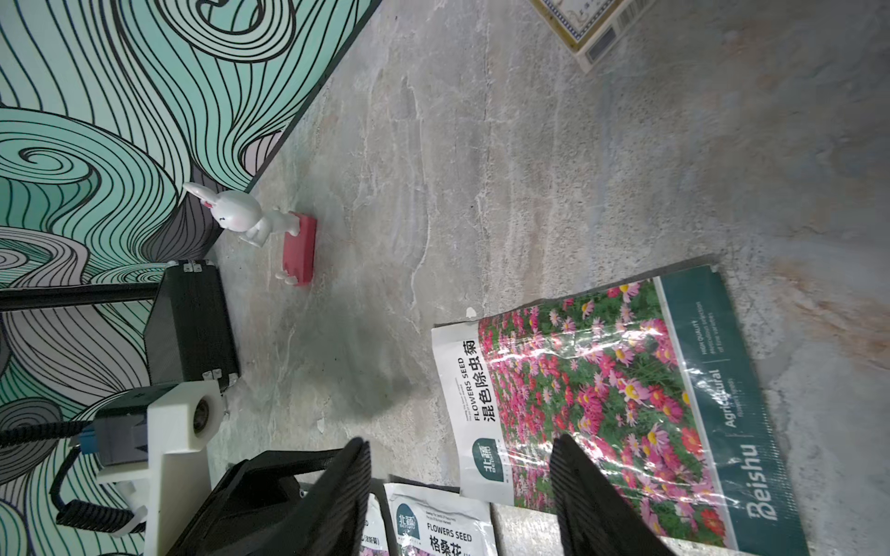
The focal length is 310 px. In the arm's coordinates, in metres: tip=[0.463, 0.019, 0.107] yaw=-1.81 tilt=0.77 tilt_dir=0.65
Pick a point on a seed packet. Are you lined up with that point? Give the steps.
Seed packet: at (622, 365)
Spot straight below the gripper: (565, 370)
Error right in the image ≈ 0.029 m
Error up in the image ≈ 0.008 m
Image right, in the arm's axes = (cos(yaw), sin(yaw)) = (cos(-1.81), sin(-1.81)) = (-0.237, -0.972)
Image up, in the arm's axes = (-sin(yaw), cos(yaw)) = (0.972, -0.237)
Move = error right × image right + error up × image up = 0.029 × (-0.237, -0.972) + 0.008 × (0.972, -0.237) = (0.001, -0.030) m
New position = tip + move = (0.463, 0.019) + (0.001, -0.030) = (0.464, -0.011) m
Distance to move = √(0.001² + (-0.030)²) = 0.030 m
Lined up (within 0.02 m)? 0.030 ≥ 0.02, so no
